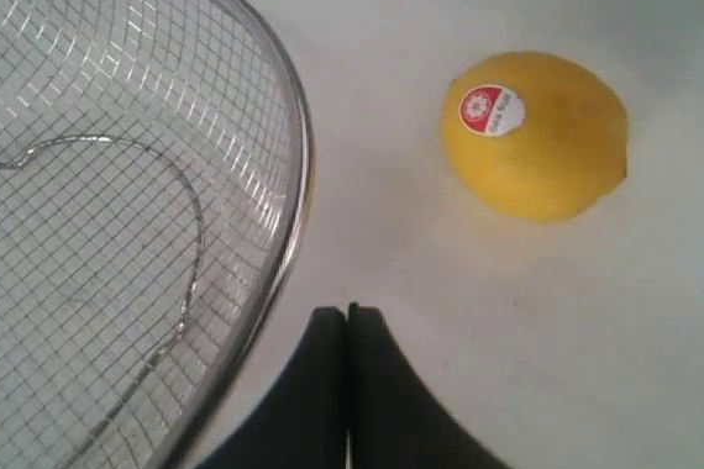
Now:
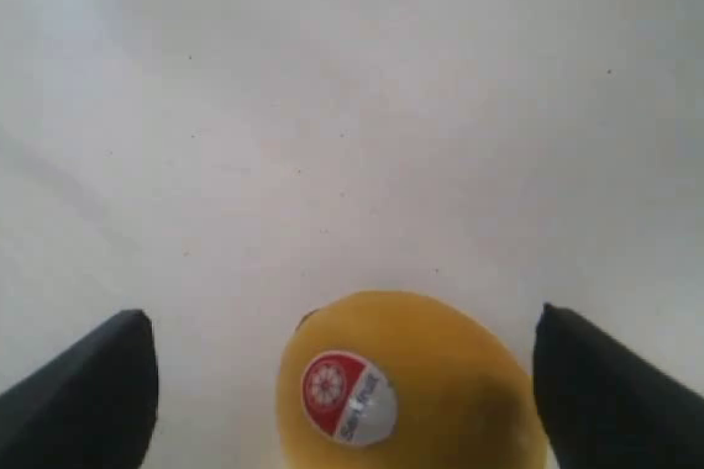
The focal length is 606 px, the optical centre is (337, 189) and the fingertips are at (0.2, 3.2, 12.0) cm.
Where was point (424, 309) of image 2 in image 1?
[539, 56]
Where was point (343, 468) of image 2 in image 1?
[492, 150]
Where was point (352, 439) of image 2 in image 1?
[497, 131]
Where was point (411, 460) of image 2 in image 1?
[536, 137]
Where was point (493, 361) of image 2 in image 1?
[588, 80]
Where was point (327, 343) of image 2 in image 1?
[475, 83]
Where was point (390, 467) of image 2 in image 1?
[522, 142]
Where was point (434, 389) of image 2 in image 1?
[549, 96]
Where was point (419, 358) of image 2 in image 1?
[537, 81]
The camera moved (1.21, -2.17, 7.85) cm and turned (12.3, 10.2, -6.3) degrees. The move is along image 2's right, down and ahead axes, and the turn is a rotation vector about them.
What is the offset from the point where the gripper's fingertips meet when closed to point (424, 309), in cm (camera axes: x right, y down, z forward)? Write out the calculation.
Match in image 1: (539, 56)
Lens distortion: small
With the camera's turn undone = (539, 56) rotated by (-12.3, -10.2, 6.3) degrees = (427, 207)
Disparity in y = 207 - 309 = -102 px
Pixels from centre = 207 - 189 = 18 px
Depth = (focal length * move down - pixels from centre * move ahead) / disparity = (606 * (-2.17) - 18 * 7.85) / (-102) = (-1315.02 - 141.3) / (-102) = -1456.32 / (-102) = 14.3 cm
Right of the camera = (x - centre x) * depth / focal length = (424 - 337) * 14.3 / 606 = 2.1 cm
Down from the camera = (y - centre y) * depth / focal length = (309 - 189) * 14.3 / 606 = 2.8 cm
From the fingertips = (right, down, depth) - fingertips = (2.1, 2.8, 14.3) - (0.2, 3.2, 12.0) = (1.9, -0.4, 2.3) cm
Between the fingers? no
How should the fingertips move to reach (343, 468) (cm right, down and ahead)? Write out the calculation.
Match in image 1: (492, 150)
Lens distortion: small
With the camera's turn undone = (492, 150) rotated by (-12.3, -10.2, 6.3) degrees = (378, 291)
Disparity in y = 291 - 468 = -177 px
Pixels from centre = 291 - 189 = 102 px
Depth = (focal length * move down - pixels from centre * move ahead) / disparity = (606 * (-2.17) - 102 * 7.85) / (-177) = (-1315.02 - 800.7) / (-177) = -2115.72 / (-177) = 12.0 cm
Right of the camera = (x - centre x) * depth / focal length = (343 - 337) * 12.0 / 606 = 0.1 cm
Down from the camera = (y - centre y) * depth / focal length = (468 - 189) * 12.0 / 606 = 5.5 cm
From the fingertips = (right, down, depth) - fingertips = (0.1, 5.5, 12.0) - (0.2, 3.2, 12.0) = (-0.1, 2.3, 0.0) cm
Between the fingers? no
